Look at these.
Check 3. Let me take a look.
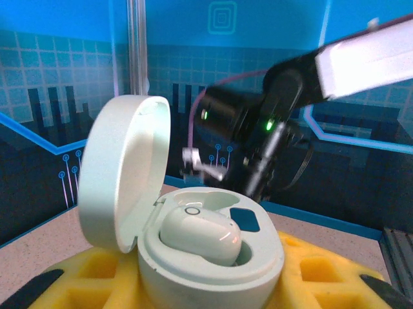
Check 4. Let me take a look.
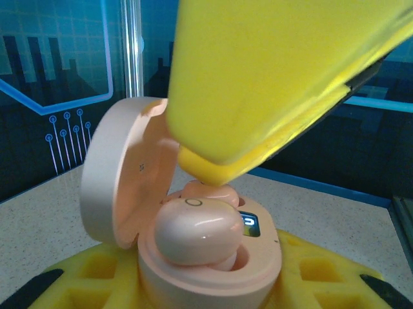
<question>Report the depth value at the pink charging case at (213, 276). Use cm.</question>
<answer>5.3 centimeters.</answer>
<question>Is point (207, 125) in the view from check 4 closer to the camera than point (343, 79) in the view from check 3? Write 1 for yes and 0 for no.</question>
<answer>1</answer>
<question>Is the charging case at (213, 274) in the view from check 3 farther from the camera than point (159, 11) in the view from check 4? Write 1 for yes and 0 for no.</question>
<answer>0</answer>
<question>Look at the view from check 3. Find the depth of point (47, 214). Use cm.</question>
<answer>60.2 centimeters.</answer>
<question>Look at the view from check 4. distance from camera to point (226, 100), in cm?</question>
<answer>4.1 centimeters.</answer>
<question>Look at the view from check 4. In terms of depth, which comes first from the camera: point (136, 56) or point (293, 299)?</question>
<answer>Point (293, 299).</answer>
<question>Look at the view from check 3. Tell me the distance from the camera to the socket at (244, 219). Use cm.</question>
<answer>8.5 centimeters.</answer>
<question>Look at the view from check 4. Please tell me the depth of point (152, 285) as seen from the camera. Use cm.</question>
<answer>5.7 centimeters.</answer>
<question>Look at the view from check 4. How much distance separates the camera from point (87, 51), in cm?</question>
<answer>60.7 centimeters.</answer>
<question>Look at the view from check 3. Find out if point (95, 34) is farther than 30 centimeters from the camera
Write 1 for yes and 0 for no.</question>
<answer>1</answer>
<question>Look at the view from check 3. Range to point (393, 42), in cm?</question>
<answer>24.5 centimeters.</answer>
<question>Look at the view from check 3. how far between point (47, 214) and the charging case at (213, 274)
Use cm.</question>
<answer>67.4 centimeters.</answer>
